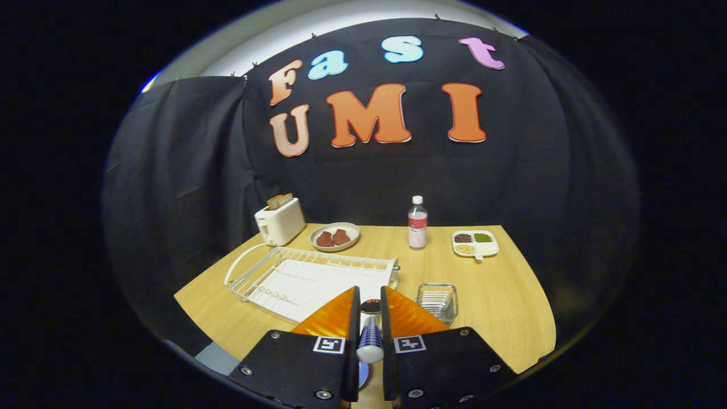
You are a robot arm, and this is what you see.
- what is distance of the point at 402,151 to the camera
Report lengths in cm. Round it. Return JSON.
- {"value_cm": 68}
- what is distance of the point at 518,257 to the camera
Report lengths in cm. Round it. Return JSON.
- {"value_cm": 41}
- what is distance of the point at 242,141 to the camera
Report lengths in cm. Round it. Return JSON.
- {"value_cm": 86}
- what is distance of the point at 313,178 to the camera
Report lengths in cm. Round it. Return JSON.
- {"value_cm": 87}
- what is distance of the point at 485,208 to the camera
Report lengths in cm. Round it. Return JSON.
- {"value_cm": 66}
